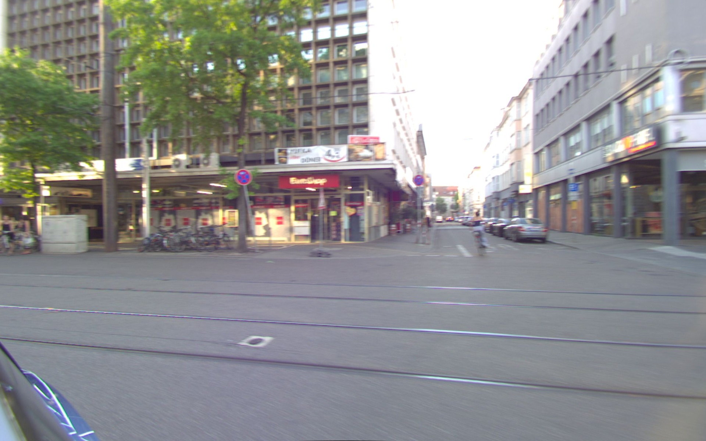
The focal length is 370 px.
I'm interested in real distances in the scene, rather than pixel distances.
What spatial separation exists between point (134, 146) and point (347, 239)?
13.4m

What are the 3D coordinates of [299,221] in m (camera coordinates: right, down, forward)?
(-2.55, 0.12, 19.32)

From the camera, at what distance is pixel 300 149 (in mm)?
16950

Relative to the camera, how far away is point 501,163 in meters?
54.8

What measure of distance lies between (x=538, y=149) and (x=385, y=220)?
19283 mm

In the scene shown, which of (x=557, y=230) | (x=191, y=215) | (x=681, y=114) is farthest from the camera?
(x=557, y=230)

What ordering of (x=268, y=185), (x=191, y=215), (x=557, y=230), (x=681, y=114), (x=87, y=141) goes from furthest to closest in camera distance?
(x=557, y=230)
(x=268, y=185)
(x=191, y=215)
(x=87, y=141)
(x=681, y=114)

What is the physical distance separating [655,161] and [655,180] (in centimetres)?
431

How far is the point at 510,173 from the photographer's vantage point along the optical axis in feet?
145

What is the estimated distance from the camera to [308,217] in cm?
2236

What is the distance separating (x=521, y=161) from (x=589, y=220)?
19178mm

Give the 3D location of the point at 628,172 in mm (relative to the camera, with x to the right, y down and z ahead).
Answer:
(14266, -2303, 18603)

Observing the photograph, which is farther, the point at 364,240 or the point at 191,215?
the point at 191,215

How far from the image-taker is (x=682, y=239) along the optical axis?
14.8 meters

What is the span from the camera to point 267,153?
18.7m

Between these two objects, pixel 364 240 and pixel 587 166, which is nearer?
pixel 364 240

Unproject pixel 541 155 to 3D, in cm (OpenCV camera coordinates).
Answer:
(1812, -578, 3420)

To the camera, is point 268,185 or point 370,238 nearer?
point 370,238

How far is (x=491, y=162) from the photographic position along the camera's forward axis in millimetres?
58988

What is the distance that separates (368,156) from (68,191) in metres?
17.1

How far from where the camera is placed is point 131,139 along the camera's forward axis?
21037 millimetres

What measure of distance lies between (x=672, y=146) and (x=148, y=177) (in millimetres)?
22357

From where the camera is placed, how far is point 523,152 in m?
40.4
